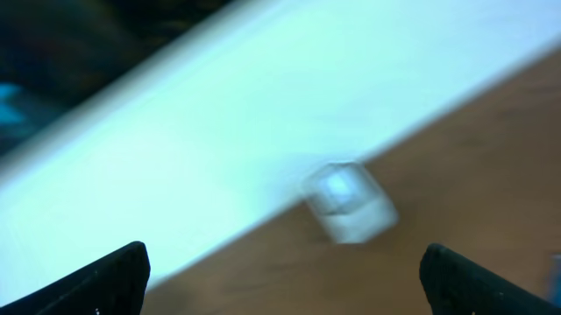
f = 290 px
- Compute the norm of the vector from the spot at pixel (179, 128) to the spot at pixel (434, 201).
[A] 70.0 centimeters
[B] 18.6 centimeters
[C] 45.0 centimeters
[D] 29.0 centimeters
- [C]
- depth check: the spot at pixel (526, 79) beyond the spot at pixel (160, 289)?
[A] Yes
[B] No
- [B]
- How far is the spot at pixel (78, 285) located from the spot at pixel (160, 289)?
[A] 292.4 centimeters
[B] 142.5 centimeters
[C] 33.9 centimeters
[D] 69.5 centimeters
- [D]
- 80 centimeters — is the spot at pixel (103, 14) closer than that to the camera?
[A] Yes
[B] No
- [A]
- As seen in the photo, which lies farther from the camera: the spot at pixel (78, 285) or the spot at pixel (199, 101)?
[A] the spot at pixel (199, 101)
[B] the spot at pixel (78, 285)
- [A]
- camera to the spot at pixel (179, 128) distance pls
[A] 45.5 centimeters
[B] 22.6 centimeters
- [A]
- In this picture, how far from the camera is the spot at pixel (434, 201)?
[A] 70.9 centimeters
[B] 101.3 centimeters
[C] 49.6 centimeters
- [C]
